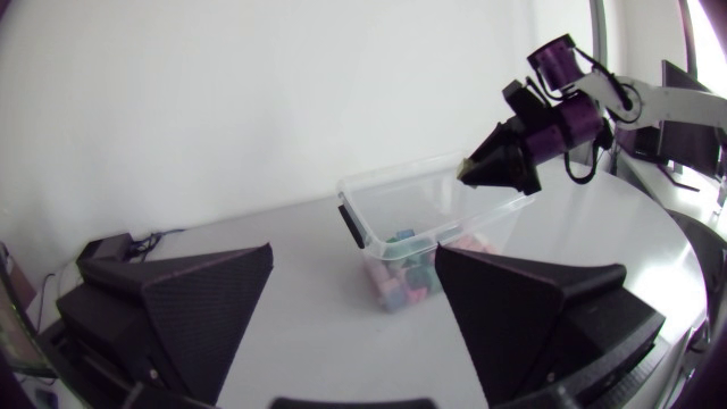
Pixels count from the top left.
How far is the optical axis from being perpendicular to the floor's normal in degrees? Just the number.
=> 33
